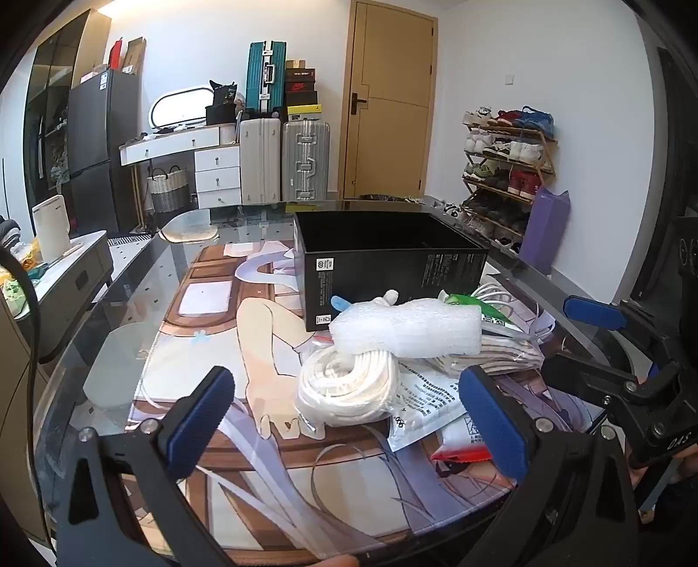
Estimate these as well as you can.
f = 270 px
> Depth reading at the surface at x=411, y=274, in mm? Format: JSON
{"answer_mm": 224}
> Is the surface at x=268, y=75 farther from the camera than the surface at x=316, y=428, or is it the other way around? Format: JSON
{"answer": "surface at x=268, y=75"}
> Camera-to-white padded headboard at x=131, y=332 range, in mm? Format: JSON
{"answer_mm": null}
> Depth check: is the surface at x=492, y=142 in front of the printed mat at x=210, y=349 from the camera's point of view? Format: JSON
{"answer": false}
